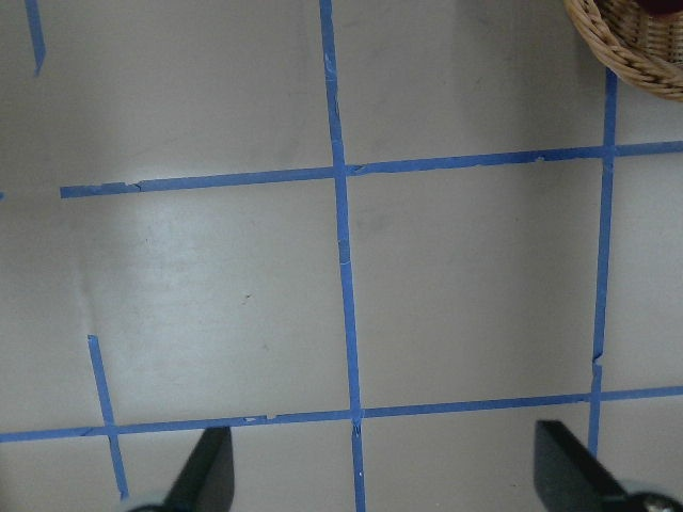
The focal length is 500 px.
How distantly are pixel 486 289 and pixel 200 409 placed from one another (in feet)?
0.98

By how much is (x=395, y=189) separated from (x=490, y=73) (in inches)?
4.90

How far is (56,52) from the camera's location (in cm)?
41.3

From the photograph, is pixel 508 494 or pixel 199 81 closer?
pixel 199 81

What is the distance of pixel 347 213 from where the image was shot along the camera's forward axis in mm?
443

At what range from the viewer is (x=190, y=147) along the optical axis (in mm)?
430

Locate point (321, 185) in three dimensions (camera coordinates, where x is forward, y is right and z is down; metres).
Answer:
(0.438, -0.019, -0.063)

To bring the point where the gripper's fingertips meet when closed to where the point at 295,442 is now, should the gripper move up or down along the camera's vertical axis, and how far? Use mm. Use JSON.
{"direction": "down", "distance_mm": 128}

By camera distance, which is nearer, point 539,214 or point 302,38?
point 302,38

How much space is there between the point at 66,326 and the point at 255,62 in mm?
301

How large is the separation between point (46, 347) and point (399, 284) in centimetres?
34.1

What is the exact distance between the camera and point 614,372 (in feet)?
1.58

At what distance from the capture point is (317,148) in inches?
16.95

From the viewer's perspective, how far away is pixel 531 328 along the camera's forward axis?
469 mm

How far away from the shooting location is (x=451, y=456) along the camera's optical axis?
50.0 cm

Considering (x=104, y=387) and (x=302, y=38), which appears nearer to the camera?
(x=302, y=38)

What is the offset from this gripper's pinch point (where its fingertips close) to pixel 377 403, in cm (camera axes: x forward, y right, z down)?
(32.6, 2.1, 8.7)

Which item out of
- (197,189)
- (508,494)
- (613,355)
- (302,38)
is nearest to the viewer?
(302,38)

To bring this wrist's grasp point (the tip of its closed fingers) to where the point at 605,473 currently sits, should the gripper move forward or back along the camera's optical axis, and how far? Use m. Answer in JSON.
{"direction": "back", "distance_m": 0.046}

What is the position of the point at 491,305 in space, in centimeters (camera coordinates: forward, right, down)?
(46.4, 13.8, 4.6)

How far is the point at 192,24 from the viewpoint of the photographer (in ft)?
1.34

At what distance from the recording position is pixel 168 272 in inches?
17.92

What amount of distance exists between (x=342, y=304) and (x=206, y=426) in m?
0.18

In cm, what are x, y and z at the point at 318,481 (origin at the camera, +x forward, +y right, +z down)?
(50.6, -2.6, 23.0)

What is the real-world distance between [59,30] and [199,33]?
0.382ft

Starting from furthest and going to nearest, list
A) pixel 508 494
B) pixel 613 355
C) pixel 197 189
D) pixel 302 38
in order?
pixel 508 494 → pixel 613 355 → pixel 197 189 → pixel 302 38

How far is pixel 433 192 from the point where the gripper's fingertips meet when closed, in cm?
30.9
